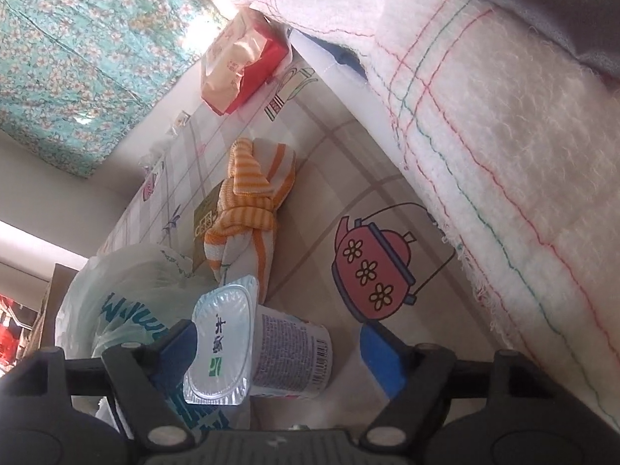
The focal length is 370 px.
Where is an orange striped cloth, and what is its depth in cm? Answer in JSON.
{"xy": [239, 243], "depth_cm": 25.0}
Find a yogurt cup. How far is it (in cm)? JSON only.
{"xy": [253, 348], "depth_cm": 15.8}
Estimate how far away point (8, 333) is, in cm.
194.7
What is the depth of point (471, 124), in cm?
11.7
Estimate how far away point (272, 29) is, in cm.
37.5
